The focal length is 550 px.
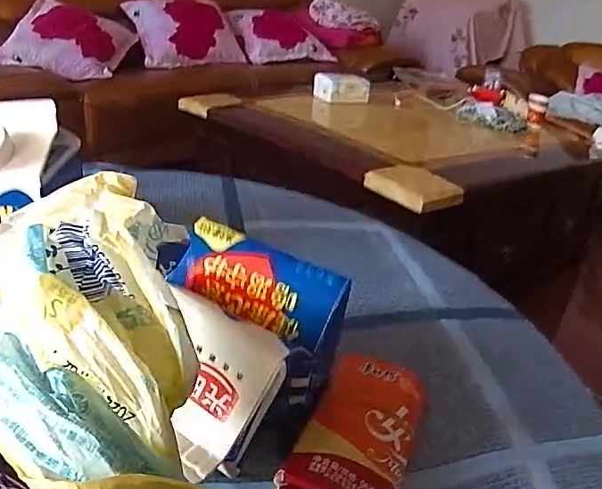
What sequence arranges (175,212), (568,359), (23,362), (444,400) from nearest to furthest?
1. (23,362)
2. (444,400)
3. (175,212)
4. (568,359)

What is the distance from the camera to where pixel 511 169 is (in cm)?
126.7

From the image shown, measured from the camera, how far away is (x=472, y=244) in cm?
117.9

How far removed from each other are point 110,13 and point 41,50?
471mm

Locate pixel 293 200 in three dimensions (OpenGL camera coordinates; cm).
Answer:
(-0.5, 3.3, -42.1)

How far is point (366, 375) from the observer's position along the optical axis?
241 mm

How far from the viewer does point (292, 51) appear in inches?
98.36

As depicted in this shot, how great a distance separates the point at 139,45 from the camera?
7.310 feet

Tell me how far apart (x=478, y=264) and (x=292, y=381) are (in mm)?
1117

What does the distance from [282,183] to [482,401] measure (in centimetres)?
104.4

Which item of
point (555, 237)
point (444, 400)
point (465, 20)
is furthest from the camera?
point (465, 20)

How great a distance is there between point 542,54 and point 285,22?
1.731 metres

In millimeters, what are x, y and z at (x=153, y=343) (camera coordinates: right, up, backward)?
(-32, -21, -117)

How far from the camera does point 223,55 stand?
2.323 metres

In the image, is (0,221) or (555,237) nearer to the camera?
(0,221)

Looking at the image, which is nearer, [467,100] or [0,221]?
[0,221]

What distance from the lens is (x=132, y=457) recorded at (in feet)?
0.342

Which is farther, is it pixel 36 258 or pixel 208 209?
pixel 208 209

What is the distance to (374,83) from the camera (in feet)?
5.968

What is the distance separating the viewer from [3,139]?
0.259 metres

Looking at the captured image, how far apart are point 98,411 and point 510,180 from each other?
122.7cm

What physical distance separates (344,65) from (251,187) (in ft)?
7.592

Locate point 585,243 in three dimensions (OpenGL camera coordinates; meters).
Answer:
(1.062, 0.061, -1.867)
